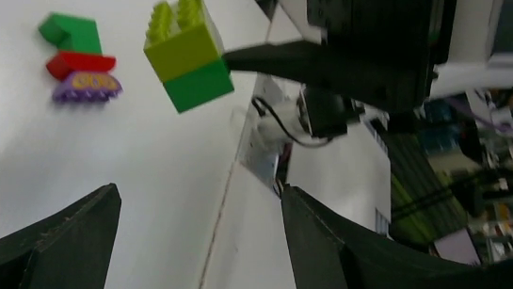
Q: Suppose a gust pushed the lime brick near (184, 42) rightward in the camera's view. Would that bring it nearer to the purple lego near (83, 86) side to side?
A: No
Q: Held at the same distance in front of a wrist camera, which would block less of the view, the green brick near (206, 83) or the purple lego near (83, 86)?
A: The green brick
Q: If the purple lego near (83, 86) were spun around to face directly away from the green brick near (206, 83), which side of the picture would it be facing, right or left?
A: Left
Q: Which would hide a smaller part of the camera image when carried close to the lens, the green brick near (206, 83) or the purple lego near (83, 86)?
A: The green brick
